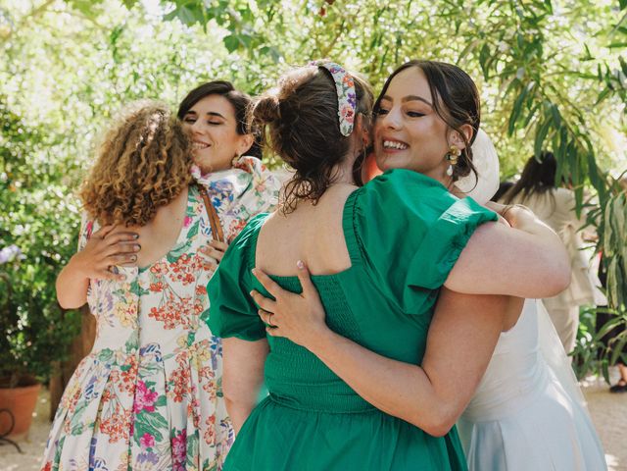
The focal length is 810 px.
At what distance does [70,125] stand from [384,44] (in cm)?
332

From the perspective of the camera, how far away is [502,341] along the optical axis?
2062 mm

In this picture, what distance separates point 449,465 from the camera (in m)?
1.70

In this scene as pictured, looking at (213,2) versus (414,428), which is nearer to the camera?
(414,428)

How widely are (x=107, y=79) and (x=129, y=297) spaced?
4.21 m

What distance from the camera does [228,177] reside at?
116 inches

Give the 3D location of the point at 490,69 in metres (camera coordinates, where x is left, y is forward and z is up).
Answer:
(-0.90, 4.10, 0.84)

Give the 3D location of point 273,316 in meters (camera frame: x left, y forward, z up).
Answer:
(0.09, 1.78, -0.18)

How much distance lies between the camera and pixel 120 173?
103 inches

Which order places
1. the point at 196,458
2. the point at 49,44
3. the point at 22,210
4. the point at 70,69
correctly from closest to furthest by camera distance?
the point at 196,458 < the point at 22,210 < the point at 70,69 < the point at 49,44

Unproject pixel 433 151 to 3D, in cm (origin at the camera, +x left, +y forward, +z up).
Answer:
(-30, 204, 21)

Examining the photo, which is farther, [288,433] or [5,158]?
[5,158]

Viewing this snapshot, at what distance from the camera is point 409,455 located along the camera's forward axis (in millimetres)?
1666

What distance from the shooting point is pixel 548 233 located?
5.68 ft

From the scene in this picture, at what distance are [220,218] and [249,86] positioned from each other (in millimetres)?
3059

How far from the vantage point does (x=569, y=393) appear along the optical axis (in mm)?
2184

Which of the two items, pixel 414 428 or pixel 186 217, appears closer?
pixel 414 428

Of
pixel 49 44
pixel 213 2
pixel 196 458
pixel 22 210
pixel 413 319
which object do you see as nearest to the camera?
pixel 413 319

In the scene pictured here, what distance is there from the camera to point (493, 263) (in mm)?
1524

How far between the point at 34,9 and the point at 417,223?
1051cm

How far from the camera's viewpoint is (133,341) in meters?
2.67

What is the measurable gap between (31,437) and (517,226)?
17.8ft

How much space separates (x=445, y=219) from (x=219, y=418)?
4.82 feet
